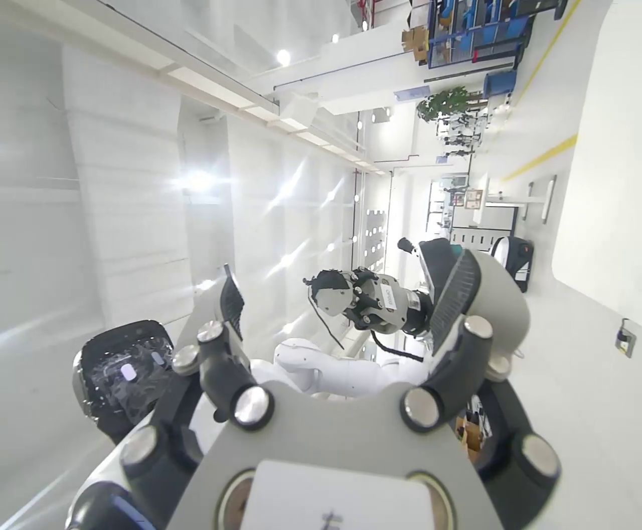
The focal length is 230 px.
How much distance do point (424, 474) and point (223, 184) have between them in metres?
5.79

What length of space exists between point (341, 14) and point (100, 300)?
8018 millimetres

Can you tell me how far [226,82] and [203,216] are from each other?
8.784 feet

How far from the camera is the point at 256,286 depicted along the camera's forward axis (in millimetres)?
5447

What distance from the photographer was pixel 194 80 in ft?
13.07

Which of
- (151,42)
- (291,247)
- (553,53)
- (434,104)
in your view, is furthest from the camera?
(291,247)

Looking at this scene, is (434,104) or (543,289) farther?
(434,104)

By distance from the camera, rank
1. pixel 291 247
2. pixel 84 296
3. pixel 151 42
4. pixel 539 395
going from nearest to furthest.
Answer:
pixel 539 395, pixel 151 42, pixel 84 296, pixel 291 247

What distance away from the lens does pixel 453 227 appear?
135.88 inches

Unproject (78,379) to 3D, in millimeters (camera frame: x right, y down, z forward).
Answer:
(-520, 262, 443)

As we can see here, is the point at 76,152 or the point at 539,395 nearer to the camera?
the point at 539,395

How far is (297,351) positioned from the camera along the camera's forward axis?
1.889 feet

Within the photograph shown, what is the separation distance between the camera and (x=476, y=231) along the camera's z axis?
132.12 inches

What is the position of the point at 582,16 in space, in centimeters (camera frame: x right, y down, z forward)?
(225.5, -215.3, 204.8)

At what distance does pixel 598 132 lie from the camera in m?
0.44

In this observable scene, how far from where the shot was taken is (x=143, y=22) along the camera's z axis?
11.038 feet

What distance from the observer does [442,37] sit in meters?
3.58

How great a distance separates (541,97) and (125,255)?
691.9cm

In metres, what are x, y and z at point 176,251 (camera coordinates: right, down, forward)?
(-3.465, 0.073, 4.714)

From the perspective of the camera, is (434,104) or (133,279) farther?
(434,104)

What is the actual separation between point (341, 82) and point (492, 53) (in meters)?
2.72

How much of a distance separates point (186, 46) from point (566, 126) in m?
5.61

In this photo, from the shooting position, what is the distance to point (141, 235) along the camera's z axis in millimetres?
4255
